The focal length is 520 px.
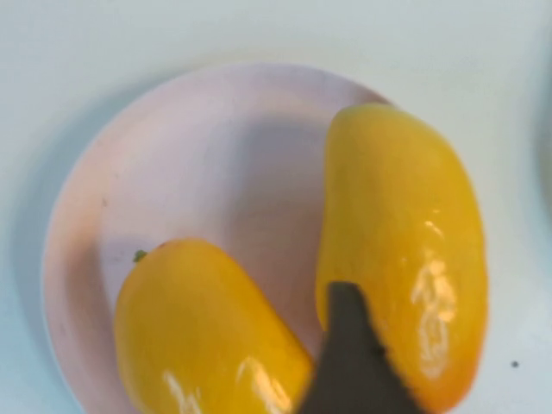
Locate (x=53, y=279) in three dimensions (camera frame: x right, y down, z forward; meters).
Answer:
(-0.097, 0.029, 0.233)

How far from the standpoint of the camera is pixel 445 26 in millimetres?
230

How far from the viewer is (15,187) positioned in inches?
9.57

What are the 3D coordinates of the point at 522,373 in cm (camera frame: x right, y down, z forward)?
(11.1, 7.1, 23.4)

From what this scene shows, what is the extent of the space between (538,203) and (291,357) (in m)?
0.131

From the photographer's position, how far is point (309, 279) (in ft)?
0.779

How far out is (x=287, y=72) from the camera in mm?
219

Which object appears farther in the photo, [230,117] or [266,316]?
[230,117]

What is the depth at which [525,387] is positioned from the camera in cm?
23.4

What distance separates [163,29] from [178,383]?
152 mm

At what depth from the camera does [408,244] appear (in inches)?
6.50

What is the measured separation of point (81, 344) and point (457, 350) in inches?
6.38

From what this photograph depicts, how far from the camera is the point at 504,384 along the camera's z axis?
23.4 centimetres

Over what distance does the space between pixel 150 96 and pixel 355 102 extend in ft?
0.290

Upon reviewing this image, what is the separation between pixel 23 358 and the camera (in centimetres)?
24.7

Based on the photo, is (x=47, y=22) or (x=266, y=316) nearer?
(x=266, y=316)

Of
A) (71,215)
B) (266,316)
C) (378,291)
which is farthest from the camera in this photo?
(71,215)

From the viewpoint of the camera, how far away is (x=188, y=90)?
0.222 m

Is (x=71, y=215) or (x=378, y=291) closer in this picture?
(x=378, y=291)

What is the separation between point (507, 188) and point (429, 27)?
0.260 feet

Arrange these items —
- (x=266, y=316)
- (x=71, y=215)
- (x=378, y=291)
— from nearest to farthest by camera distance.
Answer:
(x=378, y=291) → (x=266, y=316) → (x=71, y=215)

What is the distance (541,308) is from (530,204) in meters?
0.046

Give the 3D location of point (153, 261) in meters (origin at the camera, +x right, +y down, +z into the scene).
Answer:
(-0.044, 0.018, 0.194)
